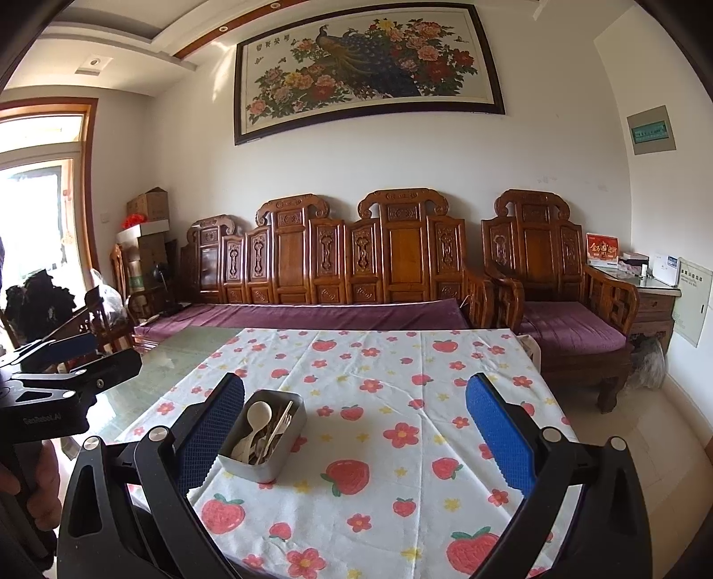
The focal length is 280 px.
quick check: the tin at (267,465) or the surface at (560,204) closer to cam? Answer: the tin at (267,465)
i need the depth for the surface at (168,345)
Answer in mm. Answer: around 942 mm
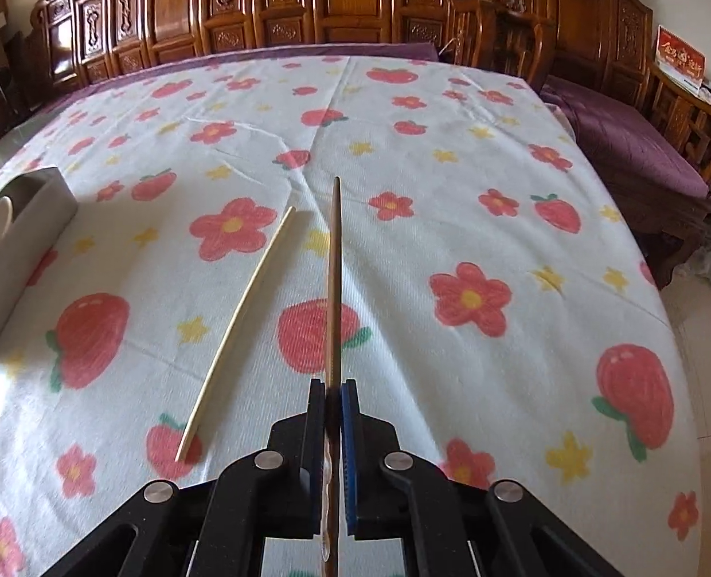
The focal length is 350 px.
quick check: the strawberry-print tablecloth at (507,193) or the pale chopstick at (236,315) closer to cam? Answer: the pale chopstick
i need the depth for the surface at (89,528)
Answer in mm. Answer: around 118 mm
